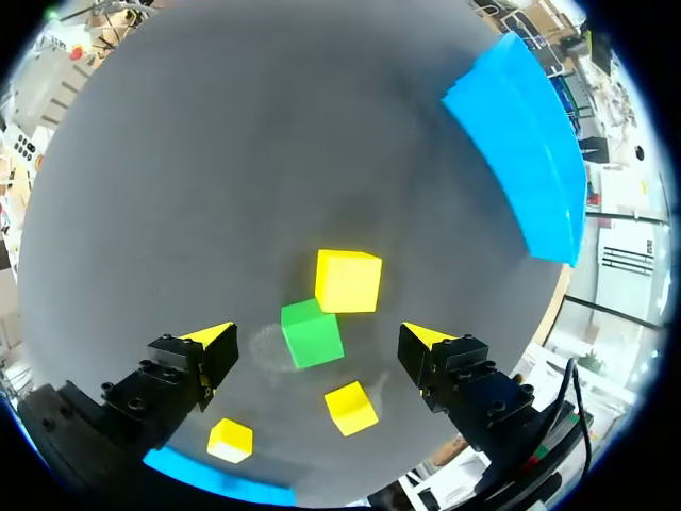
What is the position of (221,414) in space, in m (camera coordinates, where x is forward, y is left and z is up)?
(0.136, 0.089, -0.140)

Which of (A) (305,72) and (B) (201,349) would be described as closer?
(B) (201,349)

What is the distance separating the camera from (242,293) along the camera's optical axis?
0.431ft

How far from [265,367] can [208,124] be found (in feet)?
0.560

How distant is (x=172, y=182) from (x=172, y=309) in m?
0.085

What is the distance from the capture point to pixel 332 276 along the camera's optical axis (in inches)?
4.35

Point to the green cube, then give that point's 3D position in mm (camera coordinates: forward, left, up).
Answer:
[312,334], at (113, 8, -46)

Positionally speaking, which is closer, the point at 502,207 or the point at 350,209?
the point at 350,209

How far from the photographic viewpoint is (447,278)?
0.508 ft

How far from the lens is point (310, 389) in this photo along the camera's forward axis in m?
0.146

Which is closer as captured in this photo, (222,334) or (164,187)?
(222,334)

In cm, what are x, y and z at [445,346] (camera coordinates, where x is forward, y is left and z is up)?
(7.1, -4.5, -3.7)

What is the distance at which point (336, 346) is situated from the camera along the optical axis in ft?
0.376

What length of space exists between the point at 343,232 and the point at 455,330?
0.133 metres

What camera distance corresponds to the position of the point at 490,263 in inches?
6.38

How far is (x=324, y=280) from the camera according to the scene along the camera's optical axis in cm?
11.6

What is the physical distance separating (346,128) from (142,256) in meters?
0.163

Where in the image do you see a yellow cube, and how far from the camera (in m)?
(347, 281), 0.111 m

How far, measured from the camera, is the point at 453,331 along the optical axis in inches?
6.40
